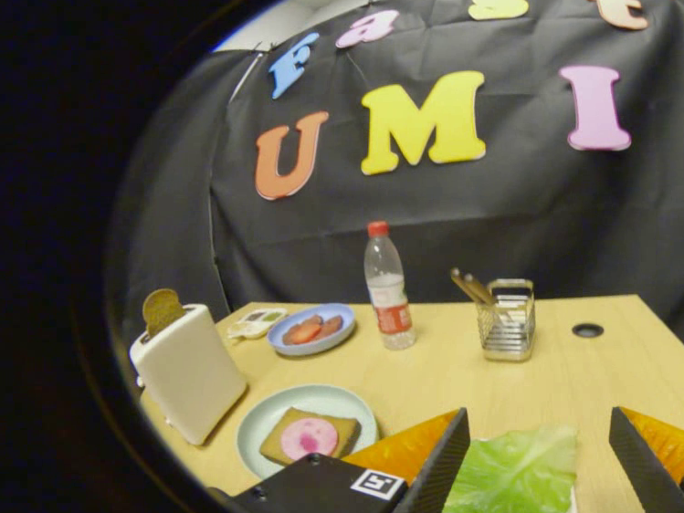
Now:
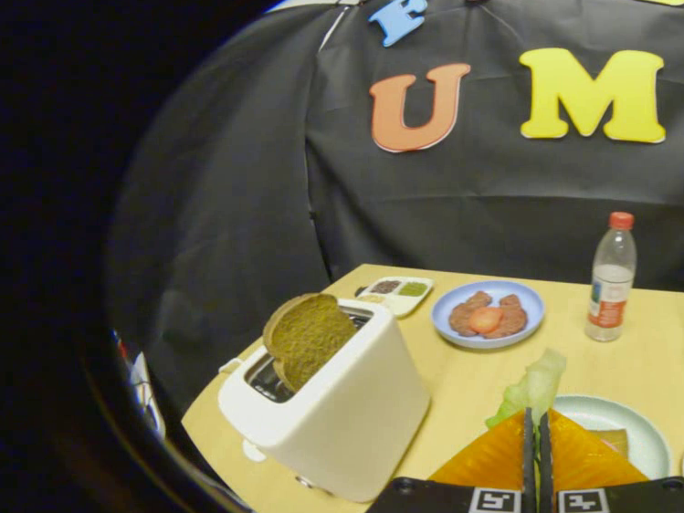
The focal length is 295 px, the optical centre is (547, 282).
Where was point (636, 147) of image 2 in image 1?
[459, 166]
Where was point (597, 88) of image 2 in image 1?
[422, 116]
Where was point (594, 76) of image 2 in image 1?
[419, 105]
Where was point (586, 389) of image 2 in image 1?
[353, 388]
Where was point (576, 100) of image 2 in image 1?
[404, 132]
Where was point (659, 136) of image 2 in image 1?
[480, 151]
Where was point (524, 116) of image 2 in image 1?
[363, 154]
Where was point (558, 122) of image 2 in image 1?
[390, 155]
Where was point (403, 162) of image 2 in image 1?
[276, 207]
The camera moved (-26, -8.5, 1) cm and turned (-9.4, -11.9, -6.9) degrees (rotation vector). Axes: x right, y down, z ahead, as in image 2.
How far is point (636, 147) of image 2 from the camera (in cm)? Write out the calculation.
Same point in image 1: (459, 166)
Lens distortion: too large to triangulate
Depth ≈ 60.7 cm
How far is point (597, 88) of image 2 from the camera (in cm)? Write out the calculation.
Same point in image 1: (422, 116)
Lens distortion: too large to triangulate
Depth ≈ 54.2 cm
